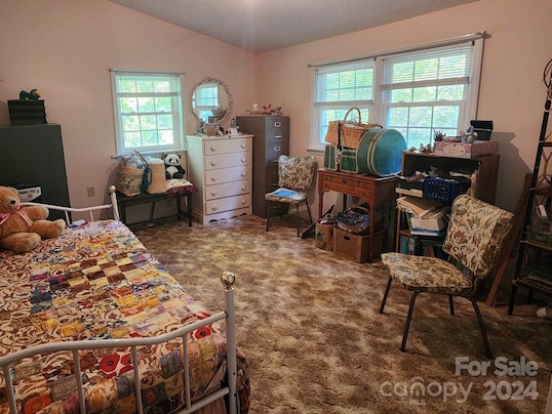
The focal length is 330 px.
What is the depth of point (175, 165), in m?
4.221
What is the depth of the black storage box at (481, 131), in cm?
249.4
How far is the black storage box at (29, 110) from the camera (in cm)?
312.9
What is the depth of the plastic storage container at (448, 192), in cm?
248.0
